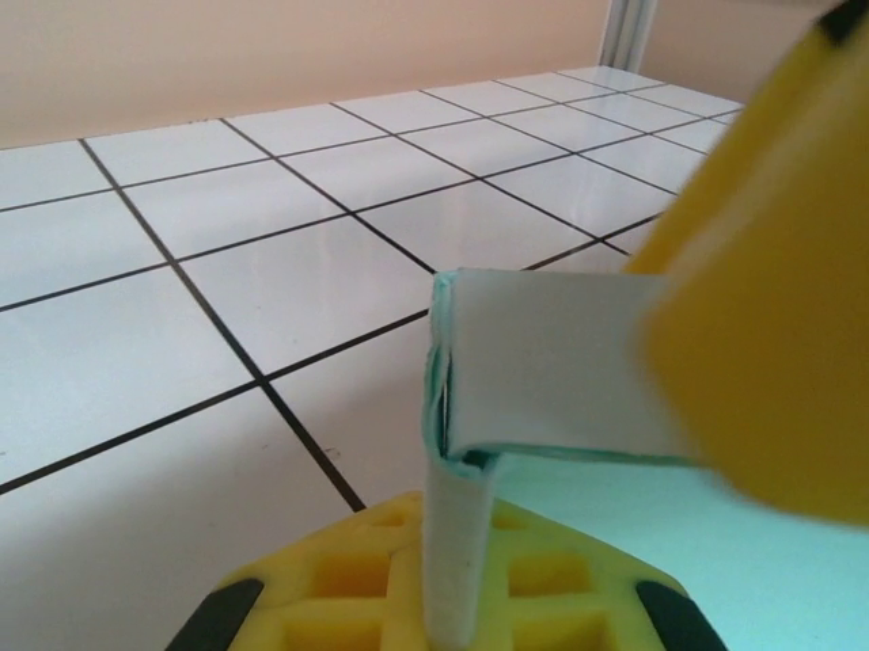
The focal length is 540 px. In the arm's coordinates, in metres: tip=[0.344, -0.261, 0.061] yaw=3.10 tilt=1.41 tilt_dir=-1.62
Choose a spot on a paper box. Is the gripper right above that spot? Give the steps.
Paper box: at (543, 366)
Spot straight below the gripper: (439, 523)
Gap right in the image ~ 0.008 m
Gap up in the image ~ -0.012 m (measured parallel to the ground, though from here the point appears above the landing spot)
Image right, in the arm's axes = (cos(yaw), sin(yaw)) = (cos(3.10), sin(3.10)) = (-0.999, 0.042)
Image up, in the arm's axes = (-sin(yaw), cos(yaw)) = (-0.042, -0.999)
Move = gap right * image right + gap up * image up = 0.008 * (-0.999, 0.042) + (-0.012) * (-0.042, -0.999) = (-0.007, 0.012) m
New position = tip + move = (0.344, -0.261) + (-0.007, 0.012) = (0.337, -0.249) m
Length of the move = sqrt((-0.007)**2 + 0.012**2) = 0.014 m
Lined up (within 0.02 m)? 0.014 < 0.02, so yes
